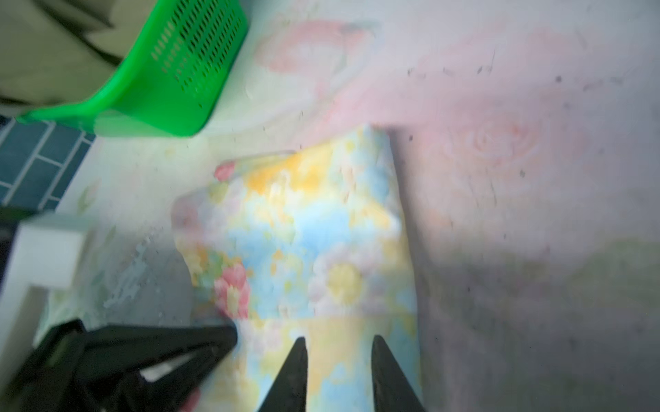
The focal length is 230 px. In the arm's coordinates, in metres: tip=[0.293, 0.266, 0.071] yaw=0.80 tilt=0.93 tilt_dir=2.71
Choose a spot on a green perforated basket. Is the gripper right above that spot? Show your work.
Green perforated basket: at (159, 95)
Spot straight below the gripper: (364, 339)
Error right in the picture ~ -0.203 m
Error up in the picture ~ 0.219 m
Picture right, in the arm's axes = (cos(yaw), sin(yaw)) = (cos(0.80), sin(0.80)) = (0.697, 0.717)
Picture up, in the arm's axes = (-sin(yaw), cos(yaw)) = (-0.717, 0.697)
Move = error right * picture right + error up * picture up = -0.203 * (0.697, 0.717) + 0.219 * (-0.717, 0.697) = (-0.299, 0.007) m
Target = tip + move = (0.293, 0.266) + (-0.299, 0.007) = (-0.006, 0.273) m
Length of the move = sqrt((-0.299)**2 + 0.007**2) = 0.299 m
Lined up (within 0.02 m)? 0.299 >= 0.02, so no
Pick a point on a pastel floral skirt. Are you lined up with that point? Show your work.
Pastel floral skirt: at (292, 241)
Spot straight below the gripper: (364, 339)
Error right in the picture ~ -0.044 m
Error up in the picture ~ 0.055 m
Picture right, in the arm's axes = (cos(yaw), sin(yaw)) = (cos(0.80), sin(0.80)) = (0.697, 0.717)
Picture up, in the arm's axes = (-sin(yaw), cos(yaw)) = (-0.717, 0.697)
Move = error right * picture right + error up * picture up = -0.044 * (0.697, 0.717) + 0.055 * (-0.717, 0.697) = (-0.070, 0.007) m
Target = tip + move = (0.293, 0.266) + (-0.070, 0.007) = (0.223, 0.273) m
Length of the move = sqrt((-0.070)**2 + 0.007**2) = 0.070 m
Lined up (within 0.02 m)? 0.070 >= 0.02, so no
